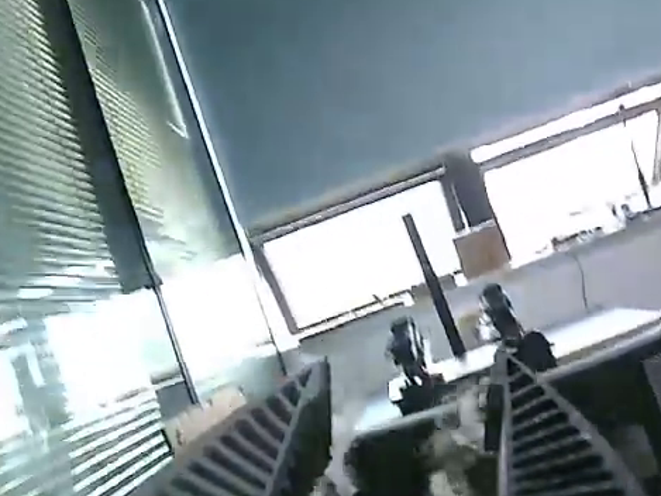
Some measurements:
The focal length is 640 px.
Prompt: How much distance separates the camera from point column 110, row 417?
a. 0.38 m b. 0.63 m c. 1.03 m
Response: c. 1.03 m

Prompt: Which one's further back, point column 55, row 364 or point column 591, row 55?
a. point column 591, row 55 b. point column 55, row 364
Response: a. point column 591, row 55

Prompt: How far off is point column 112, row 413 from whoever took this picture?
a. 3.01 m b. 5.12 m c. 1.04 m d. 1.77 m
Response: c. 1.04 m

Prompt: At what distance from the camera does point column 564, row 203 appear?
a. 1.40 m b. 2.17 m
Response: b. 2.17 m

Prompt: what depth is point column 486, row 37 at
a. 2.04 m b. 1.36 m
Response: a. 2.04 m

